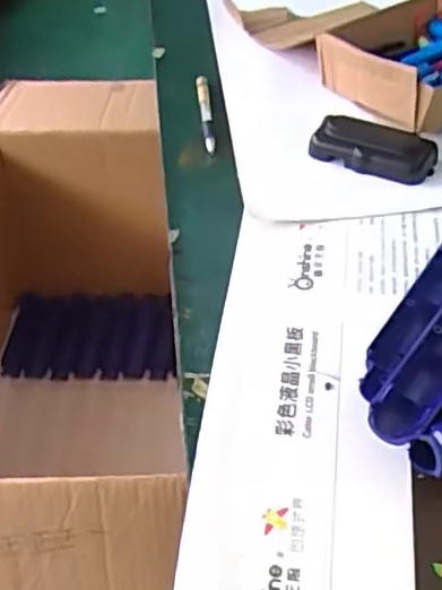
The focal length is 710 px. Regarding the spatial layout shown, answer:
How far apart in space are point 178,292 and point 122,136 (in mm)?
501

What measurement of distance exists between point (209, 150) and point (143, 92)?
0.41 m

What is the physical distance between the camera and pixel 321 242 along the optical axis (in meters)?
0.58

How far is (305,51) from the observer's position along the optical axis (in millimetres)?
794

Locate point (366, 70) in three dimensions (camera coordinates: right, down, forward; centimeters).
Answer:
(13.5, -20.7, 67.6)

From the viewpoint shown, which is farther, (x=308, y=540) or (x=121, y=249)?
(x=121, y=249)

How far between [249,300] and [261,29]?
1.467 ft

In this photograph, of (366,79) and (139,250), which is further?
(139,250)

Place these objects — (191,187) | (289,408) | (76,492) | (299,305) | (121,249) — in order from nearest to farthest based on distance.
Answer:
(289,408) < (299,305) < (76,492) < (191,187) < (121,249)

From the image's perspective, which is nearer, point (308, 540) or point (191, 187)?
point (308, 540)

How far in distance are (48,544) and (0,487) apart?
2.52 inches

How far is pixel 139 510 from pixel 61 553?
85 millimetres

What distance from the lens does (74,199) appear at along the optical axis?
42.19 inches

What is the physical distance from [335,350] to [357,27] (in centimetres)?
43.1

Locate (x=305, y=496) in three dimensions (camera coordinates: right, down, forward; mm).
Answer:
(49, 117, 404)

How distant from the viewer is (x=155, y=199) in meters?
1.05

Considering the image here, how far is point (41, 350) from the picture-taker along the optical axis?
3.520 ft

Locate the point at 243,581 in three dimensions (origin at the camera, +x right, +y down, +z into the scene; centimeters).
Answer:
(1.2, 15.2, 36.7)

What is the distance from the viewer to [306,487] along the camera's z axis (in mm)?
408

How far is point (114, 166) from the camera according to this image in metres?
1.03

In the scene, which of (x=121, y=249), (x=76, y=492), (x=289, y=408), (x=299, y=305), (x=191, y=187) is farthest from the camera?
(x=121, y=249)

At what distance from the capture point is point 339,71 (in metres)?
0.70

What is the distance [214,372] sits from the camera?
472 millimetres
